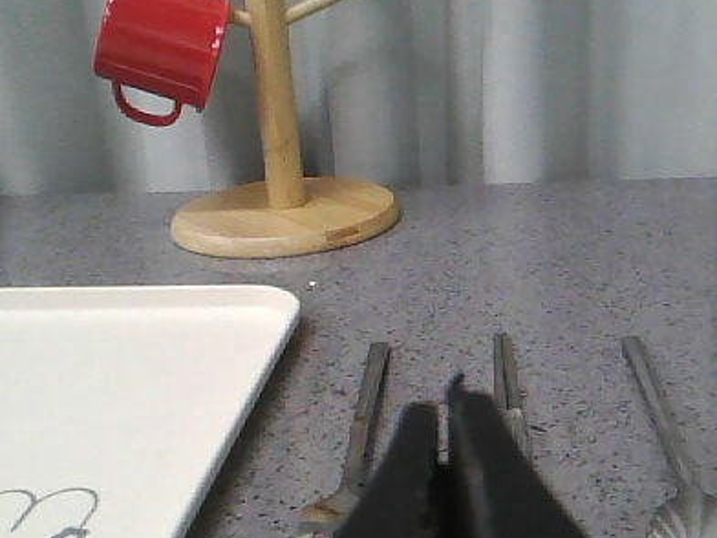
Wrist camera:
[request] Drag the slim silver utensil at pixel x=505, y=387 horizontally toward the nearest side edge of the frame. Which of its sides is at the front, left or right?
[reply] Right.
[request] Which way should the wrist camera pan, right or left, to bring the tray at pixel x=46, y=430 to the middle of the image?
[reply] Left.
